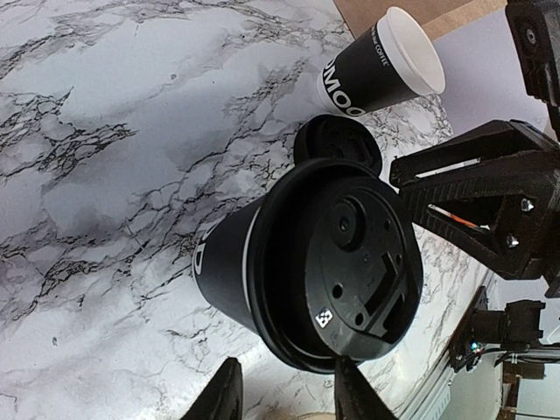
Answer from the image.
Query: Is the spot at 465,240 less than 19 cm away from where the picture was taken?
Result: Yes
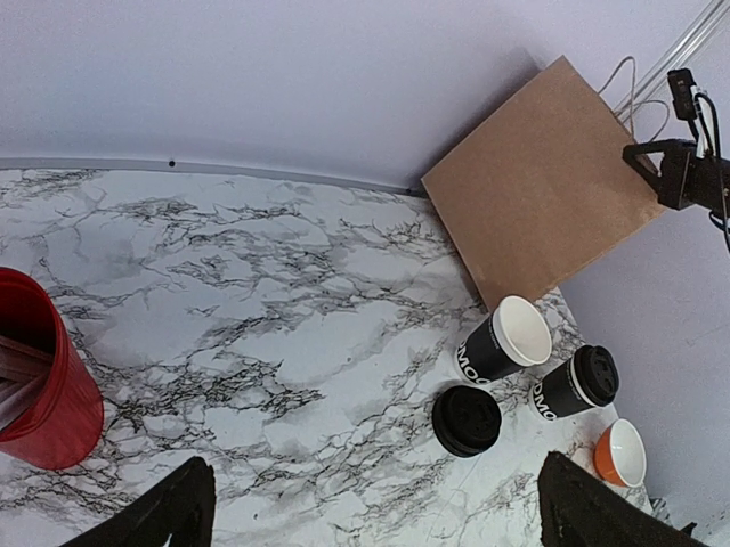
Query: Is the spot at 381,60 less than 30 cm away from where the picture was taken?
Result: No
